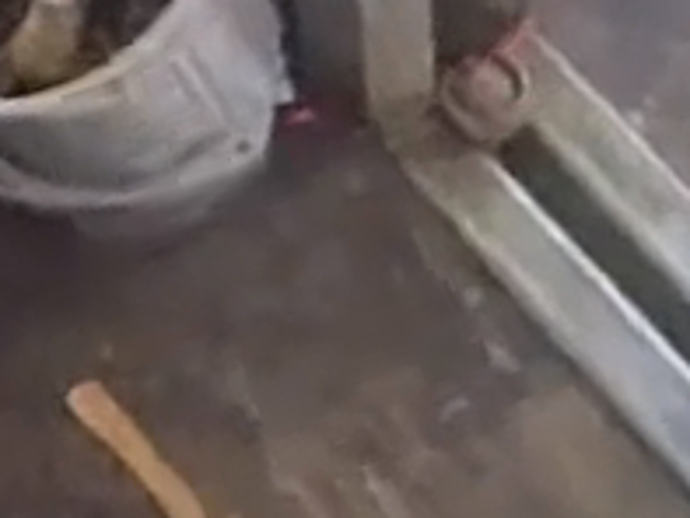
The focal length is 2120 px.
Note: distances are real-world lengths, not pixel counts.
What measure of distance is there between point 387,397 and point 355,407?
0.54 inches

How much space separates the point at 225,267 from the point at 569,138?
16.0 centimetres

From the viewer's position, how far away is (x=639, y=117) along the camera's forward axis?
3.104 feet

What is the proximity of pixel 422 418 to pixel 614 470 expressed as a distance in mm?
80

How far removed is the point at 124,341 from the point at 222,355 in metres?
0.049

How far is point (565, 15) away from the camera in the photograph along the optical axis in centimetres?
97.0

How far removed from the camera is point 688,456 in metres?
0.844

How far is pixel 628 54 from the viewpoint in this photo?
3.148 feet

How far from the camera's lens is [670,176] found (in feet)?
3.031

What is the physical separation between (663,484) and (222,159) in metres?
0.219

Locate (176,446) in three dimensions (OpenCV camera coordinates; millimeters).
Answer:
(-67, 76, 865)

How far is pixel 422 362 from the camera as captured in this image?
2.837 feet

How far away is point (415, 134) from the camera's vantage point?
3.000 feet

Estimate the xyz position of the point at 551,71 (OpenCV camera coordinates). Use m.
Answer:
(0.092, -0.084, 0.942)

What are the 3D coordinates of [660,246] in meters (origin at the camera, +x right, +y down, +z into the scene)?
(0.135, -0.005, 0.904)

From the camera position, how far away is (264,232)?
3.029ft

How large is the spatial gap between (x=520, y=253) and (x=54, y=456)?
21.0 cm

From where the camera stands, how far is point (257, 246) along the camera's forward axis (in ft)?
3.019
